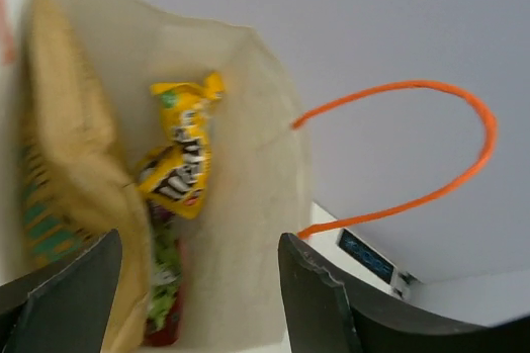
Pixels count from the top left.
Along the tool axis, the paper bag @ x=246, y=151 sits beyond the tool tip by 13.1 cm.
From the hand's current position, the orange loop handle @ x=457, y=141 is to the right.
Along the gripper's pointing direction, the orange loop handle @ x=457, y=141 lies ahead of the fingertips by 22.4 cm.
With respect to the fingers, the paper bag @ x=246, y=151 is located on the right.
